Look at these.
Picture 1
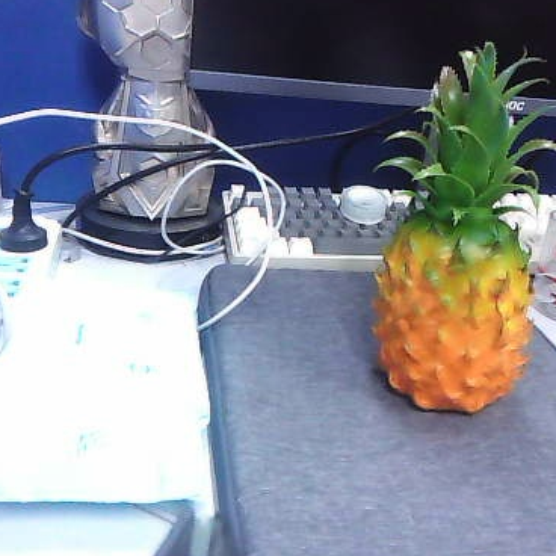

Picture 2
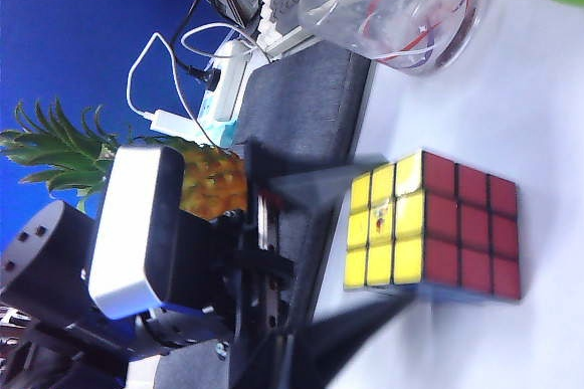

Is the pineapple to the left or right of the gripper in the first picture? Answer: right
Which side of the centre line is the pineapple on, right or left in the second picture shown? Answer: left
